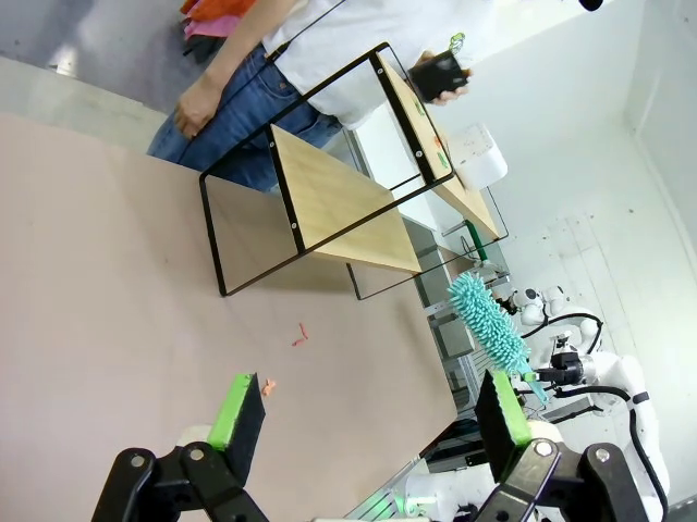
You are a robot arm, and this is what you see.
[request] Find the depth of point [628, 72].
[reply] Point [628, 72] sits about 2352 mm away.
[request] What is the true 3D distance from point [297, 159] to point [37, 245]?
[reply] My estimate is 364 mm.
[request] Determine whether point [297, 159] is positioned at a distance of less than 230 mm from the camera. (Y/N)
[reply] N
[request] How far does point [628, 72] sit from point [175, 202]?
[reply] Around 3469 mm, point to point.
